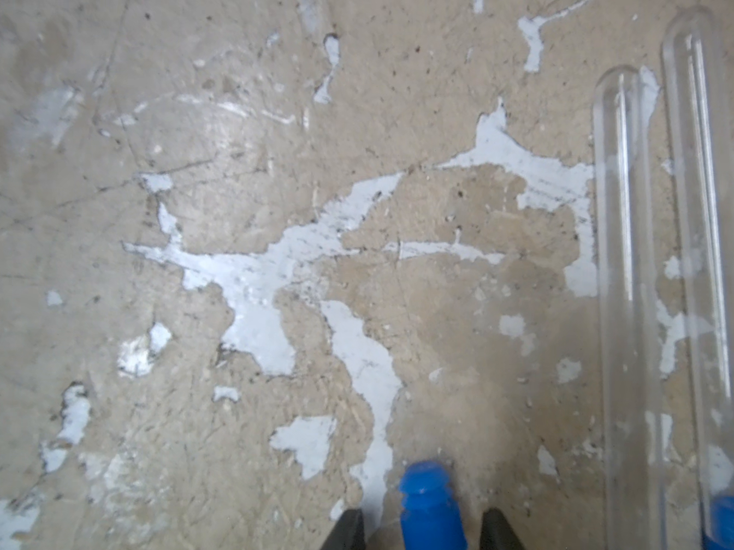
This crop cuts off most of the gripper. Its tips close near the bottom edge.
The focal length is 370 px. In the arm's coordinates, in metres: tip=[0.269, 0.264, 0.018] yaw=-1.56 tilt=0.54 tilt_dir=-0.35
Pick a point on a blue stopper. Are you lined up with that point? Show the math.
Blue stopper: pixel (431, 520)
Spot straight below the gripper: (422, 532)
Error right in the picture ≈ 0.001 m
Error up in the picture ≈ 0.004 m
Picture right, in the arm's axes = (cos(yaw), sin(yaw)) = (cos(-1.56), sin(-1.56)) = (0.011, -1.000)
Picture up, in the arm's axes = (-sin(yaw), cos(yaw)) = (1.000, 0.011)
Move = error right × picture right + error up × picture up = 0.001 × (0.011, -1.000) + 0.004 × (1.000, 0.011) = (0.004, -0.001) m
Goal = tip + move = (0.269, 0.264) + (0.004, -0.001) = (0.273, 0.263) m
Distance to move = √(0.004² + (-0.001)²) = 0.004 m
Lined up (within 0.02 m)? 0.004 < 0.02, so yes
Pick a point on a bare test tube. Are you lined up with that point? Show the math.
Bare test tube: pixel (635, 527)
Spot straight below the gripper: (422, 532)
Error right in the picture ≈ 0.068 m
Error up in the picture ≈ -0.008 m
Picture right, in the arm's axes = (cos(yaw), sin(yaw)) = (cos(-1.56), sin(-1.56)) = (0.011, -1.000)
Picture up, in the arm's axes = (-sin(yaw), cos(yaw)) = (1.000, 0.011)
Move = error right × picture right + error up × picture up = 0.068 × (0.011, -1.000) + (-0.008) × (1.000, 0.011) = (-0.007, -0.068) m
Goal = tip + move = (0.269, 0.264) + (-0.007, -0.068) = (0.262, 0.196) m
Distance to move = √((-0.007)² + (-0.068)²) = 0.068 m
Lined up (within 0.02 m)? 0.068 ≥ 0.02, so no
